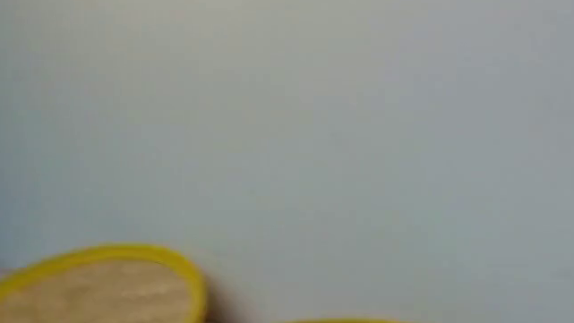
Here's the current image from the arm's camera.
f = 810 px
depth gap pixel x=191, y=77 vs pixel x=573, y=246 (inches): 5.2
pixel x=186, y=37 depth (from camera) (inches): 27.6
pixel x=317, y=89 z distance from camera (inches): 25.4
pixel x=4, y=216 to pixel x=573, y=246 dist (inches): 23.4
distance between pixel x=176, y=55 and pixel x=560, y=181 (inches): 13.2
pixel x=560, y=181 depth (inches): 22.5
